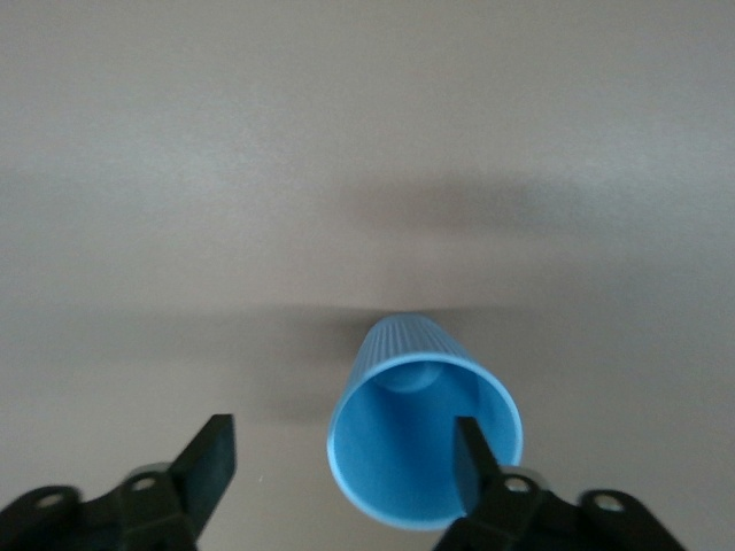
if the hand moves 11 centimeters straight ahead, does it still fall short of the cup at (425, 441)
nope

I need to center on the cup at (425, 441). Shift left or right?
right

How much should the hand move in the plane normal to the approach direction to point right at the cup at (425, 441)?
3.9 centimeters to the right and 2.8 centimeters down

